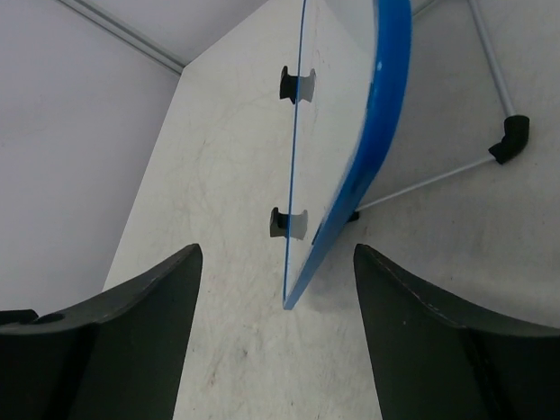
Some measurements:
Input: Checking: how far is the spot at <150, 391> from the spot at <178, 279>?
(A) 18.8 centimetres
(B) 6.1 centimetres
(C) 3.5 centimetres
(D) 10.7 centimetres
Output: (C) 3.5 centimetres
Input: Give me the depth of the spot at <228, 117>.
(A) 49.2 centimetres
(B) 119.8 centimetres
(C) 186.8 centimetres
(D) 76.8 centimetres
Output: (A) 49.2 centimetres
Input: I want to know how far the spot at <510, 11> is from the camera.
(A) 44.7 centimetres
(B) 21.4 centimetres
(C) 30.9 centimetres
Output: (B) 21.4 centimetres
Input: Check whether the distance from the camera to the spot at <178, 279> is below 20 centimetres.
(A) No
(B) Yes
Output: (B) Yes
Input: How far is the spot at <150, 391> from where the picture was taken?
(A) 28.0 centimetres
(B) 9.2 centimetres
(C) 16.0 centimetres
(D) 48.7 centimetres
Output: (B) 9.2 centimetres
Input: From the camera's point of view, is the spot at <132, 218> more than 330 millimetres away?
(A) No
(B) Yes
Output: (B) Yes
